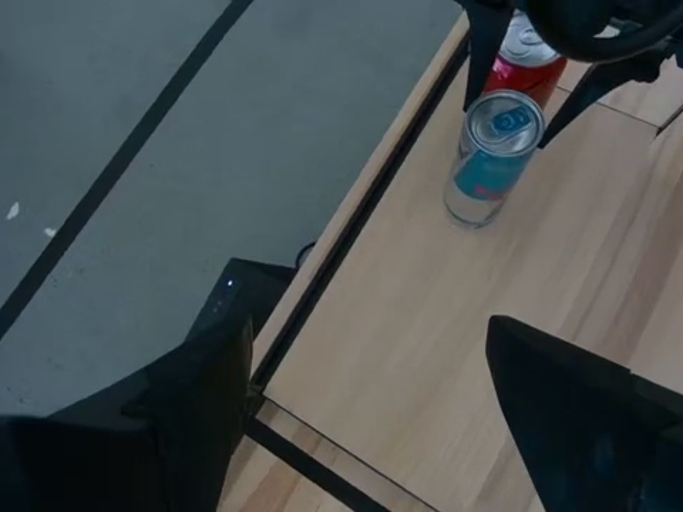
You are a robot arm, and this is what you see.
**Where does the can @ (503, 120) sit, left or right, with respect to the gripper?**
Right

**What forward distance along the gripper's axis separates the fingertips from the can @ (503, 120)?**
22.6 centimetres

